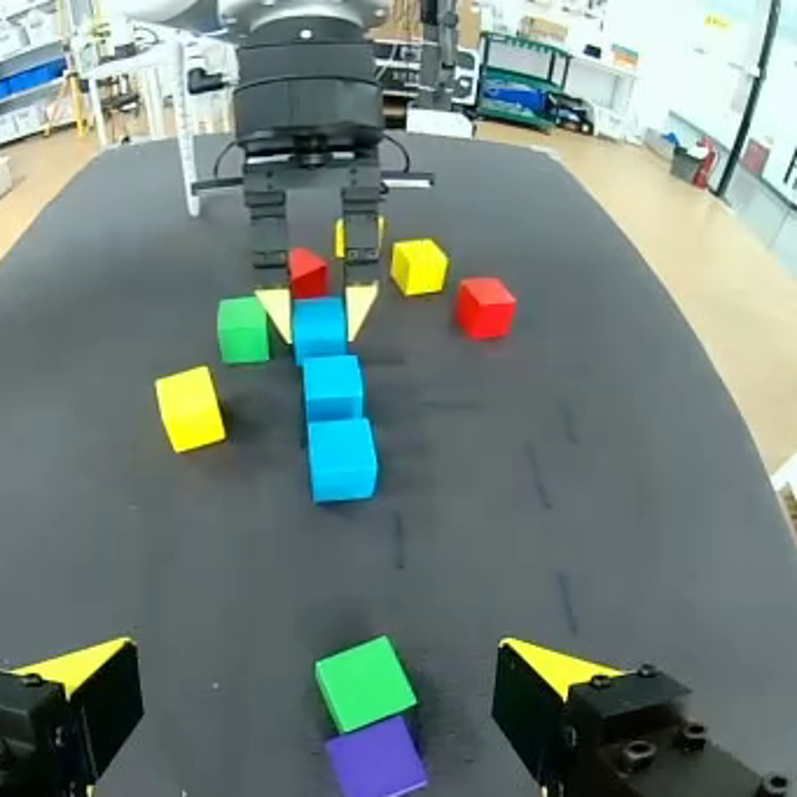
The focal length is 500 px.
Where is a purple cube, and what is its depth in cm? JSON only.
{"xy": [379, 770], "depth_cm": 15.4}
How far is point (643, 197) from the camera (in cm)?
241.4
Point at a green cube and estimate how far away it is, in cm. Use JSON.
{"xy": [363, 683], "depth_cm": 17.4}
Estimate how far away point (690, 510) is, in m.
0.251
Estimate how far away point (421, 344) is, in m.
0.319
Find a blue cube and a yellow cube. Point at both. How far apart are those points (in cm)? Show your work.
Blue cube: pixel (344, 454), depth: about 23.2 cm
Yellow cube: pixel (188, 396), depth: about 24.9 cm
Difference across the image: about 8.7 cm
Depth difference = 24.9 - 23.2 = 1.7 cm
Total distance = sqrt(difference across the image^2 + depth difference^2) = sqrt(8.7^2 + 1.7^2) = 8.9 cm
